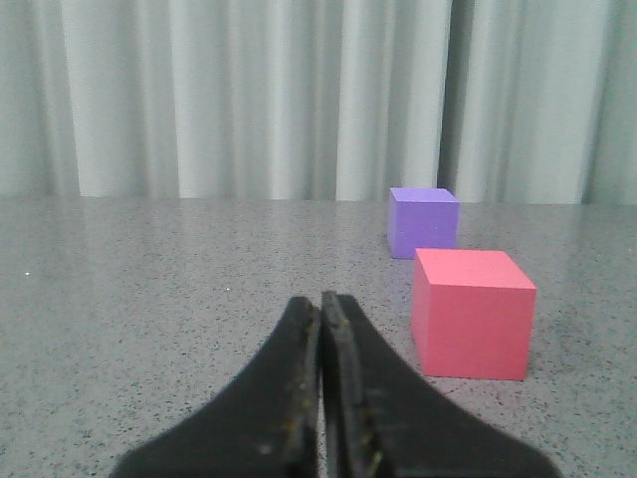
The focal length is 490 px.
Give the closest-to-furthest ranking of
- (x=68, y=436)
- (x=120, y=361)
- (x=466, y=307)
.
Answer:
(x=68, y=436), (x=466, y=307), (x=120, y=361)

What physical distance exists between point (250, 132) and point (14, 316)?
0.43 m

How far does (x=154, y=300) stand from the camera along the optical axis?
0.40 metres

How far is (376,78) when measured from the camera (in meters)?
0.69

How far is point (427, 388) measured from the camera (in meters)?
0.08

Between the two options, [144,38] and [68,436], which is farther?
[144,38]

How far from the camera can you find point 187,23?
66.1cm

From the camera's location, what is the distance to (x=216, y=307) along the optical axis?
38.7cm

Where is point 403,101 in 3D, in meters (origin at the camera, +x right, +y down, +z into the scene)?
(0.121, -0.165, 0.699)

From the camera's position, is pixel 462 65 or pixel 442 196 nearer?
pixel 442 196

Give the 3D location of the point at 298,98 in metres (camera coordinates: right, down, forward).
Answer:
(-0.030, -0.169, 0.697)

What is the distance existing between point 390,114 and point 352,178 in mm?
109

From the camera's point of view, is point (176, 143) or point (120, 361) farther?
point (176, 143)

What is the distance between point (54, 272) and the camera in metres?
0.45

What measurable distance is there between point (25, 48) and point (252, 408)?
79.0 centimetres

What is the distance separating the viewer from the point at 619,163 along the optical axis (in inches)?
28.81

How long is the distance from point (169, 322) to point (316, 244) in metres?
0.21

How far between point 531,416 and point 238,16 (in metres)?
0.61

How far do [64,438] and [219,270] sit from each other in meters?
0.22

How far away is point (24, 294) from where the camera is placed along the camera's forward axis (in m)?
0.41

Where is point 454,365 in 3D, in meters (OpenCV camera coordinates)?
(0.082, 0.091, 0.298)

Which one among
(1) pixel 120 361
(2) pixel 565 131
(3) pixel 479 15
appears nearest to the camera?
(1) pixel 120 361

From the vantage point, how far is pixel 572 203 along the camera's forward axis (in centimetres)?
72.0
